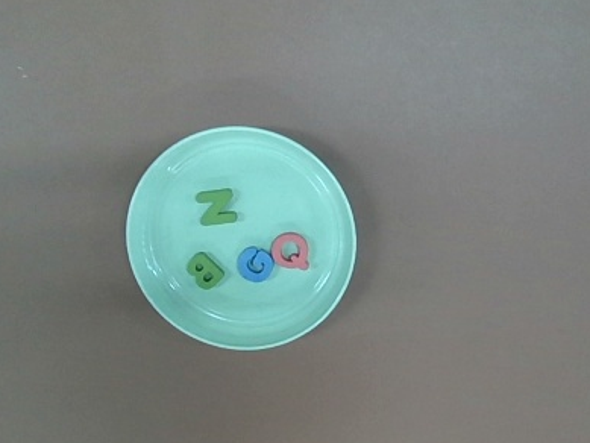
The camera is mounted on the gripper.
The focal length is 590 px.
Operator: Which is nearer in depth, point (252, 12) or point (67, 439)? Reply in plain English.
Robot: Should be point (252, 12).
Operator: How far from the camera would you say the mint plate @ (301, 173) is? Reply in plain English.
Robot: I'd estimate 522 millimetres.
Operator: What's the depth of point (367, 437) in this frame? Reply in plain English.
Robot: About 571 millimetres.
Operator: depth from camera for point (123, 85)
Reply in plain English.
Robot: About 525 millimetres.
Operator: what depth is point (156, 123) at
Reply in plain English.
Robot: 529 millimetres from the camera.
Operator: Compute the norm of the vector from the mint plate @ (301, 173) to point (266, 202). Reply in plain English.
Robot: roughly 41 millimetres
Operator: Could you estimate how far point (266, 202) is from the camera? Reply in plain English.
Robot: It's about 531 millimetres away.
Operator: How far would I have to move to get from point (187, 137) to point (367, 437) in a straight line? Reply in plain English.
Robot: I'd say 336 millimetres.
